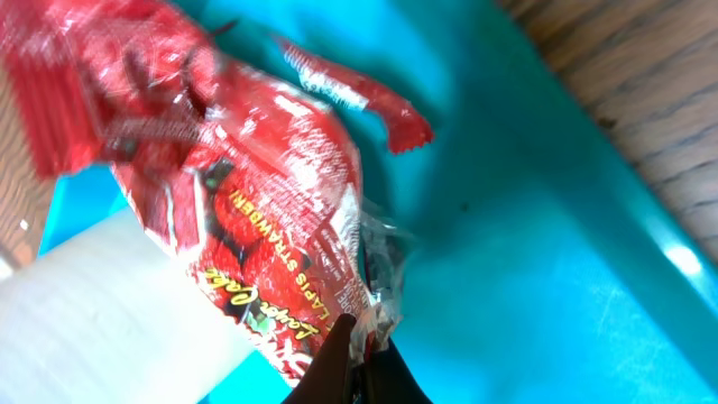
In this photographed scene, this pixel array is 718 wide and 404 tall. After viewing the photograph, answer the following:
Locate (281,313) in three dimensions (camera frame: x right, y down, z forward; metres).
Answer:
(-0.022, 0.030, 0.100)

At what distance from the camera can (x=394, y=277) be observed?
0.335 feet

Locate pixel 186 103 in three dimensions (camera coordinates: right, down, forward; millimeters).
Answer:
(-43, -25, 90)

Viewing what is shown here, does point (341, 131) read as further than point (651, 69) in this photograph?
Yes

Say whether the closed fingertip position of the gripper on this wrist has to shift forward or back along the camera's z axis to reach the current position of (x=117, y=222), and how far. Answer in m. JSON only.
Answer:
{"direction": "forward", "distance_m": 0.019}

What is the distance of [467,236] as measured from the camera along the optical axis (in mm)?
91

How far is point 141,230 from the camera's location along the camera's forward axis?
111 mm

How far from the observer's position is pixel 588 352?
92mm

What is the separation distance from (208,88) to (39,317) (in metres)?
0.073

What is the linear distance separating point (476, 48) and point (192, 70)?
0.213 ft

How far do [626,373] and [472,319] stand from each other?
3.8 centimetres

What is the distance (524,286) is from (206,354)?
0.094 meters

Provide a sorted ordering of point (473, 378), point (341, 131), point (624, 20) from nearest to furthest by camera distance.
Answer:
point (624, 20) < point (341, 131) < point (473, 378)

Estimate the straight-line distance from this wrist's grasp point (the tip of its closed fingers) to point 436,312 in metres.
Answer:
0.026

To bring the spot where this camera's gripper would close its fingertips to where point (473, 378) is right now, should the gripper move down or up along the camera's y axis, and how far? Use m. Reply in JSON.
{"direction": "down", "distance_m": 0.021}

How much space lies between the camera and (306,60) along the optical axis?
8.7 cm

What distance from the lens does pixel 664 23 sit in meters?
0.061

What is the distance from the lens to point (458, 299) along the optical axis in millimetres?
101

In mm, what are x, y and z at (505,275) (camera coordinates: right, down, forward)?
(37, 18, 92)

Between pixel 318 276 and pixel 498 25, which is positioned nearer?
pixel 498 25

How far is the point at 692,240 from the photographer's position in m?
0.074

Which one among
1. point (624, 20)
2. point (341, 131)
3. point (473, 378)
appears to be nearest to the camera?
point (624, 20)

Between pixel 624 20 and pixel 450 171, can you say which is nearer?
pixel 624 20

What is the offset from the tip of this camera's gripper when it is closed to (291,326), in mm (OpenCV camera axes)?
(-18, 0, 5)

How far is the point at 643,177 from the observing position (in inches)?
2.86

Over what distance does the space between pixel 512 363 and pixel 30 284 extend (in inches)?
5.32

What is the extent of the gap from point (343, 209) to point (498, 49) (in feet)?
0.157
